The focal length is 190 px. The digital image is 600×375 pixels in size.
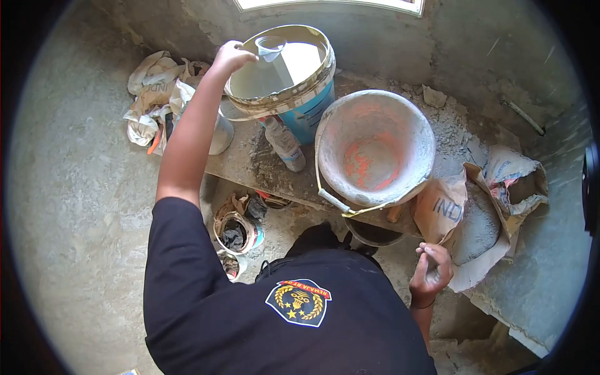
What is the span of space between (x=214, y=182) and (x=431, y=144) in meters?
1.74

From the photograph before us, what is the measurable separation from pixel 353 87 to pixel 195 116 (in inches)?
23.27

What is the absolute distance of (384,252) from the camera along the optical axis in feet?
4.51

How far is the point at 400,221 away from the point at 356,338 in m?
0.44

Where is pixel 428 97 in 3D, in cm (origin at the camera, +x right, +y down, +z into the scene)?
(44.6, -32.1, 52.4)

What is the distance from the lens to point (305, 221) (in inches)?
60.72

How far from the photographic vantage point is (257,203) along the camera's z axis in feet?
5.07

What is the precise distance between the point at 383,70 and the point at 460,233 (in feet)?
2.05

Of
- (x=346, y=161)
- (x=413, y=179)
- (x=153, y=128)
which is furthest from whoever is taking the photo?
(x=153, y=128)

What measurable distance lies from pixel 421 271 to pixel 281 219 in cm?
136.8

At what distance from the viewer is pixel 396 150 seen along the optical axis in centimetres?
55.3

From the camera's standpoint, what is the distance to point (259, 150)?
69.2cm

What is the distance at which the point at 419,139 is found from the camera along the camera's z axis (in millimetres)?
417

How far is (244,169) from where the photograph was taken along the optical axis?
0.70 meters

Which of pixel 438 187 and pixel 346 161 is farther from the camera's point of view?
pixel 346 161

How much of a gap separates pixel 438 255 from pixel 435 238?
217mm

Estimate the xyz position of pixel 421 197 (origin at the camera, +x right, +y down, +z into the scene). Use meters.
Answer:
(0.352, 0.032, 0.496)

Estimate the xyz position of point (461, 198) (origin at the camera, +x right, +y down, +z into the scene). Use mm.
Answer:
(380, 28, 344)

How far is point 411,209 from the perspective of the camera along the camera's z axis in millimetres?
530

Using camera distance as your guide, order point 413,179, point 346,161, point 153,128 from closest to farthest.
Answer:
1. point 413,179
2. point 346,161
3. point 153,128

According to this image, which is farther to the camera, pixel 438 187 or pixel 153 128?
pixel 153 128

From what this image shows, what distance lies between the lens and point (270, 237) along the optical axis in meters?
1.55
